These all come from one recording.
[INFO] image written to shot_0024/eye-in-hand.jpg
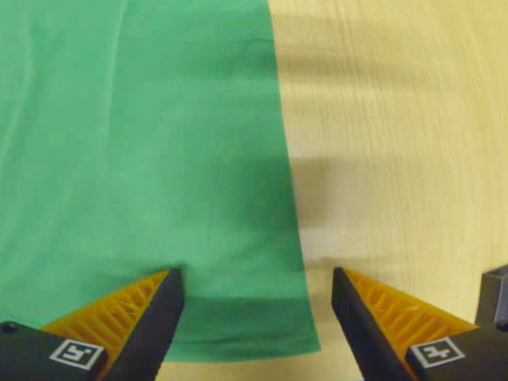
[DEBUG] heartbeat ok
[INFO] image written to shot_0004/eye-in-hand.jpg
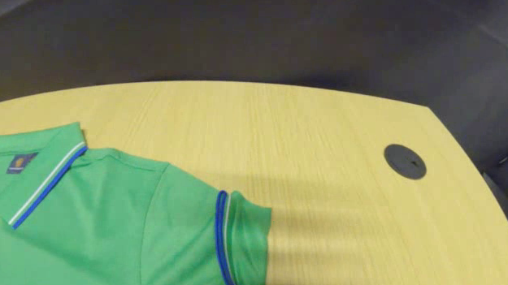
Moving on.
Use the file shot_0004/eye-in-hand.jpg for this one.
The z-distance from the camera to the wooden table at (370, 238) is 174 millimeters.
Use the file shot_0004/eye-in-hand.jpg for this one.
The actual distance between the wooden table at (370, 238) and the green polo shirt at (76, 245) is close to 221 millimeters.
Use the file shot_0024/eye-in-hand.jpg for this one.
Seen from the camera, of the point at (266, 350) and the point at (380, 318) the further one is the point at (266, 350).
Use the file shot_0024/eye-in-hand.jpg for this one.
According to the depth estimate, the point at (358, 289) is 127 millimeters from the camera.
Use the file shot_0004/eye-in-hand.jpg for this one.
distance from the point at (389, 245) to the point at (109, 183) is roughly 233 millimeters
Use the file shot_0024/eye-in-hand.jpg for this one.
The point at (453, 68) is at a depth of 156 millimeters.
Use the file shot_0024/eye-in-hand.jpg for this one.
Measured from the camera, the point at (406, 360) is 76 millimeters away.
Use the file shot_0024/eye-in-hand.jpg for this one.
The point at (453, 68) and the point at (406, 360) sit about 183 millimeters from each other.
